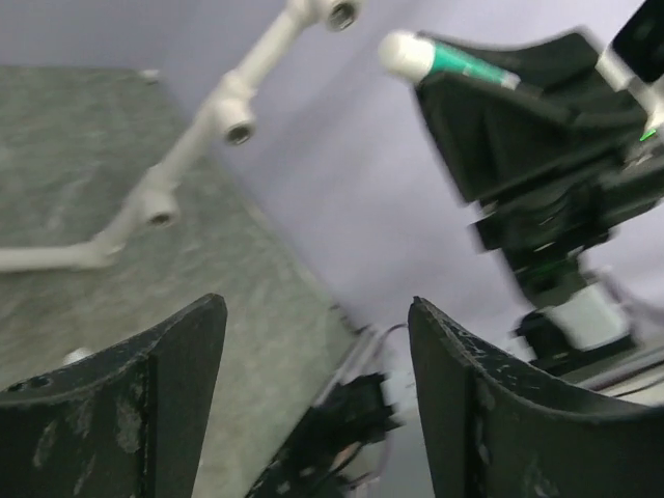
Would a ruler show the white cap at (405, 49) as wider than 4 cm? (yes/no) no
